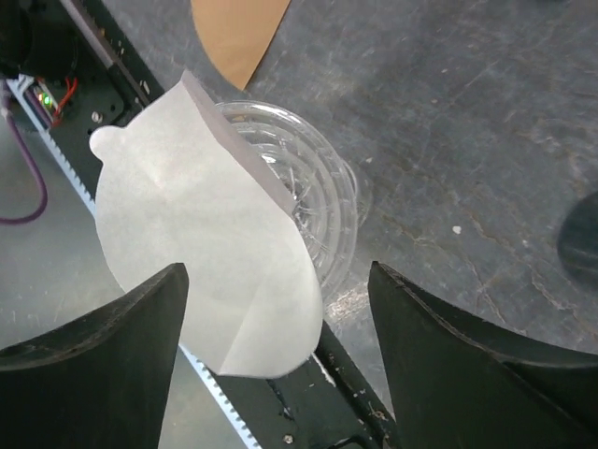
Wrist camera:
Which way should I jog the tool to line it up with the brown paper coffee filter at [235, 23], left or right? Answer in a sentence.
Relative to the end effector, the brown paper coffee filter at [235, 23] falls on the left.
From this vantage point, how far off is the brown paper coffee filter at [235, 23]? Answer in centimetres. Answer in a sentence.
The estimated depth of the brown paper coffee filter at [235, 23] from the camera is 38.8 cm.
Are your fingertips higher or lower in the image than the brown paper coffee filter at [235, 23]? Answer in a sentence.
The fingertips are lower in the image.
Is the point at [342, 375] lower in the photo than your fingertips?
Yes.
